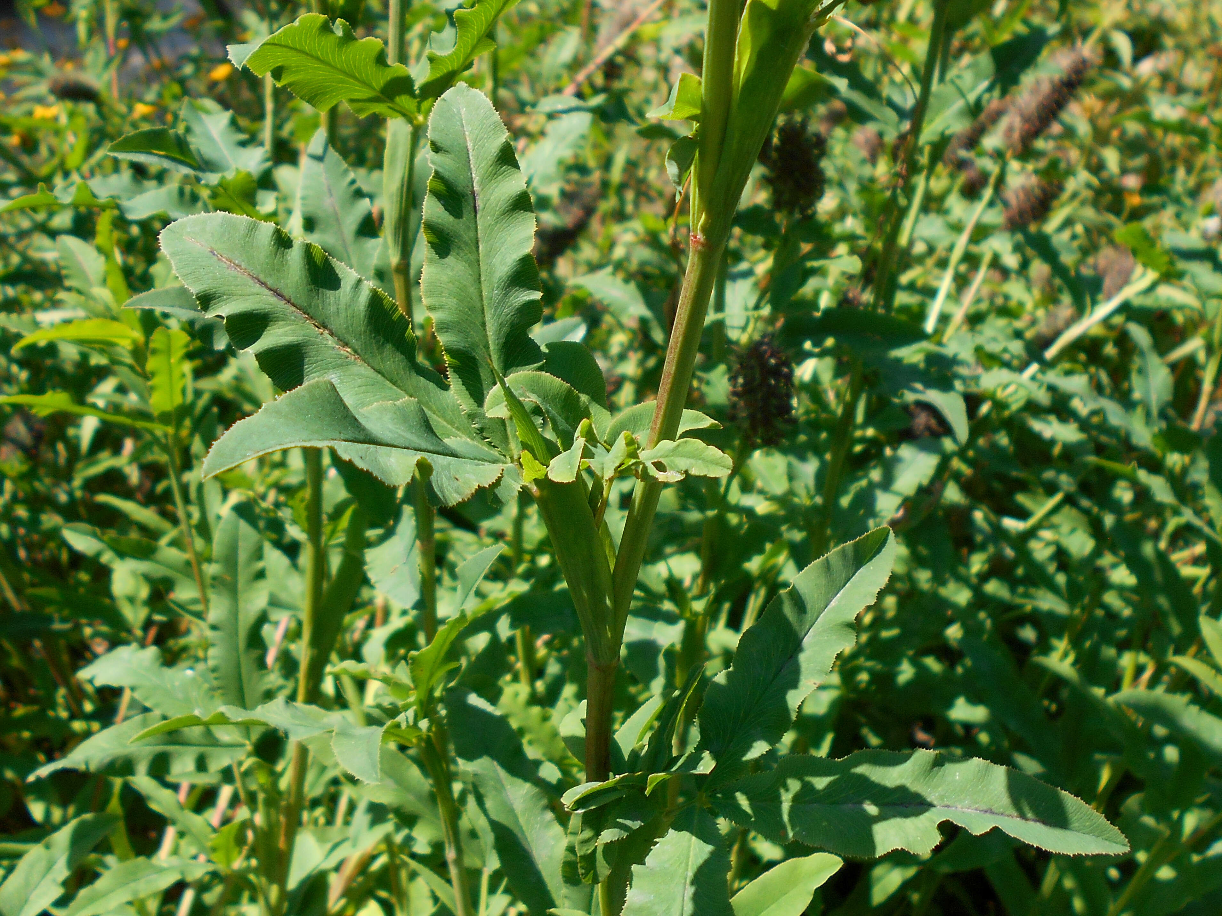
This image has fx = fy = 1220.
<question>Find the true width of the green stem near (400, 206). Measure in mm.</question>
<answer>5 mm</answer>
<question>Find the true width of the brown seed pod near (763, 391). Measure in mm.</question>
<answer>18 mm</answer>
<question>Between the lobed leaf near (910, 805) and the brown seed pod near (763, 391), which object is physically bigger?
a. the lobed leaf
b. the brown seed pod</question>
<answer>a. the lobed leaf</answer>
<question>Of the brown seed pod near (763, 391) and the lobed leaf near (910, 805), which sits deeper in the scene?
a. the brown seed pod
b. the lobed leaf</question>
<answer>a. the brown seed pod</answer>
